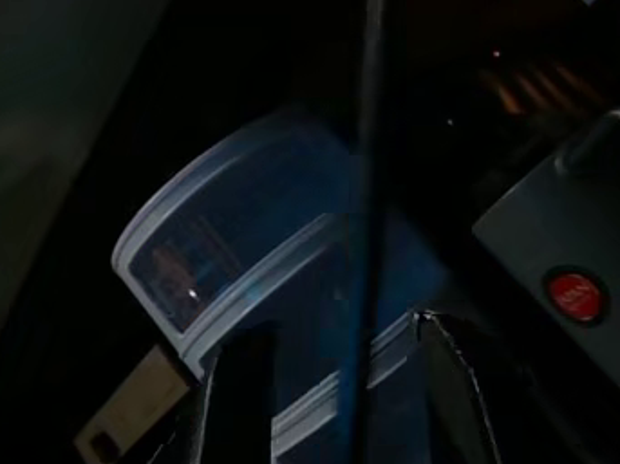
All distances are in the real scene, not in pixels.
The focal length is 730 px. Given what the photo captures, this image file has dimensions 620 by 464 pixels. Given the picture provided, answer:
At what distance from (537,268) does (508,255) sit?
2.4cm

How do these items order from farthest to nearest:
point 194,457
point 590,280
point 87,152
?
point 87,152 > point 590,280 > point 194,457

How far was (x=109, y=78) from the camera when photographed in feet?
2.58

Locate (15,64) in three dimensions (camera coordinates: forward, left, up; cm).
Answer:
(64.4, 26.5, 15.1)

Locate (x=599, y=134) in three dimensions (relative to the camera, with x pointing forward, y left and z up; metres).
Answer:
(0.408, -0.160, 0.054)

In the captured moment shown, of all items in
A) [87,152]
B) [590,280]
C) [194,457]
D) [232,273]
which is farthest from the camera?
[87,152]

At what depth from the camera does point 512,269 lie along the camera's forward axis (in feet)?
1.76

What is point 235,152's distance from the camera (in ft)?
1.86

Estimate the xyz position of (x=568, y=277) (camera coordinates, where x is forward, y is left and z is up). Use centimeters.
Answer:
(49.5, -17.4, -3.0)

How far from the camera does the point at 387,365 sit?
548 millimetres

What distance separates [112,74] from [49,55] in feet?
0.39

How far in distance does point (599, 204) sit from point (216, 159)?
27.9 cm

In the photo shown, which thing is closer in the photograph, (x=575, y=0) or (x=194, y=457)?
(x=194, y=457)

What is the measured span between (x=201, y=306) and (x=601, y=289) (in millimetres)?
302

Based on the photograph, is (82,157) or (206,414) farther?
(82,157)

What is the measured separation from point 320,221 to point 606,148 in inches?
8.63

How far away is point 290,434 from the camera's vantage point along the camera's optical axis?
1.893 feet

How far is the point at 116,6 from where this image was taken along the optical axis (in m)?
0.68

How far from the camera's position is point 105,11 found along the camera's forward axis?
679mm

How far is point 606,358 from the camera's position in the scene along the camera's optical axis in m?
0.51

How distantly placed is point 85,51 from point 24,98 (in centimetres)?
7.5

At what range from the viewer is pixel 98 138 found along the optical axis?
88.8cm
